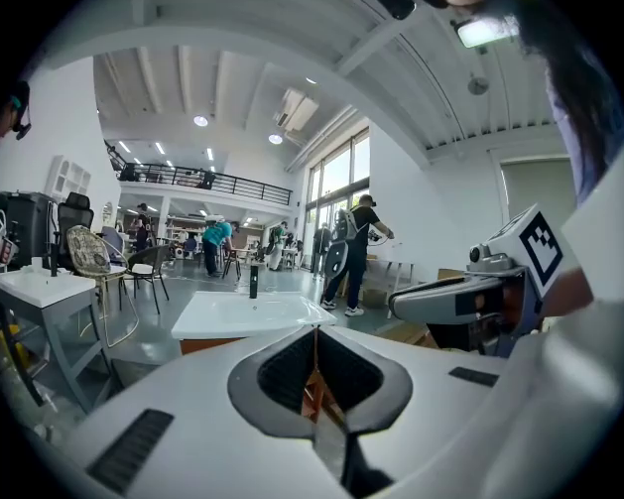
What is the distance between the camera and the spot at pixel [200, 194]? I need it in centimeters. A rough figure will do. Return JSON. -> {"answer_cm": 479}
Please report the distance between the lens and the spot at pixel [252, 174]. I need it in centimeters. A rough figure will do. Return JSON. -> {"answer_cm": 568}
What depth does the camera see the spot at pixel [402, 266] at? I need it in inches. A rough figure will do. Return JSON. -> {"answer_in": 82}
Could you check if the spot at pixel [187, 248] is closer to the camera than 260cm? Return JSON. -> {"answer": false}
